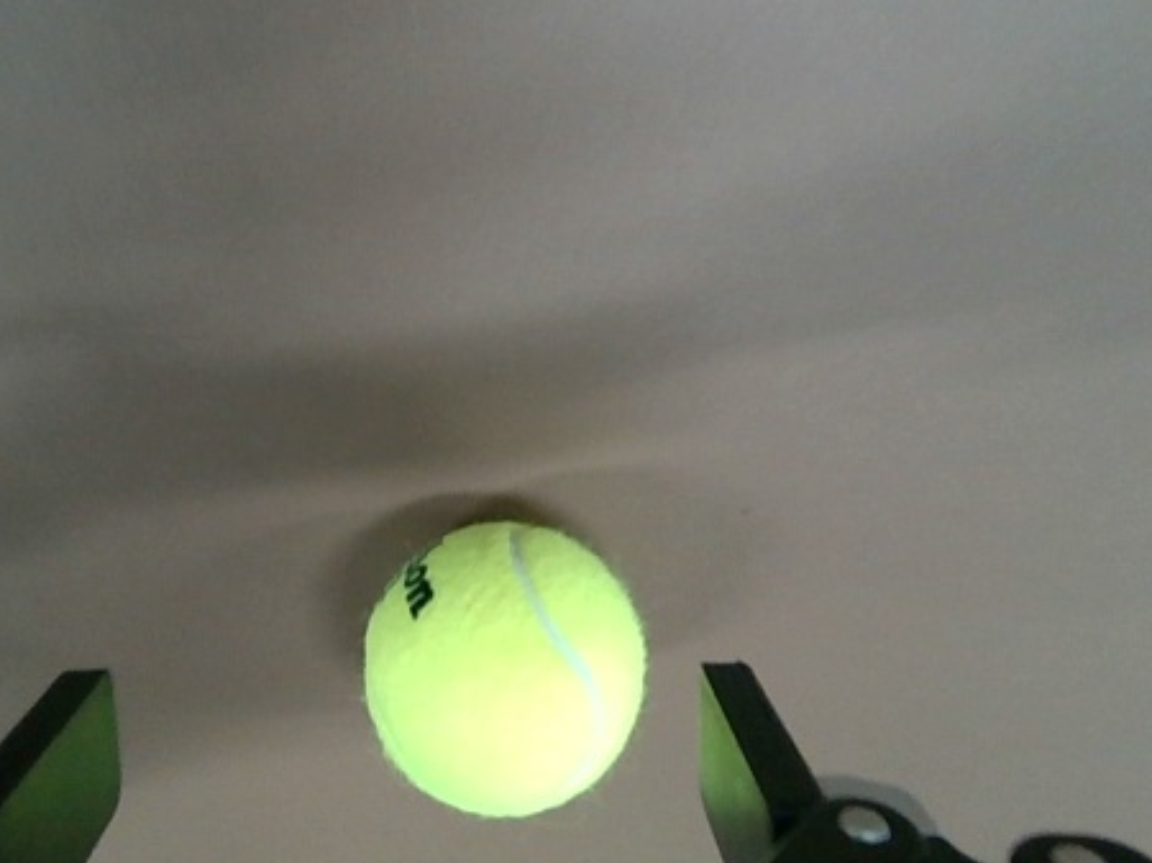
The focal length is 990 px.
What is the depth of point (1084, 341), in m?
0.234
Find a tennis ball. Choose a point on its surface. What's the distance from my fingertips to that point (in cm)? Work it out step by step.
Where the fingertips would meet: pixel (409, 685), depth ~ 16.4 cm
Tennis ball: pixel (505, 667), depth ~ 20.7 cm
Forward = object depth - fingertip depth = 20.7 - 16.4 = 4.3 cm
Right of the fingertips ~ 1.7 cm
Down from the fingertips ~ 1.2 cm
Straight-line distance = sqrt(forward**2 + right**2 + down**2) = sqrt(4.3**2 + 1.7**2 + 1.2**2) = 4.8 cm
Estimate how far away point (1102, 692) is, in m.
0.286
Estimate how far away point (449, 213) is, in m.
0.215
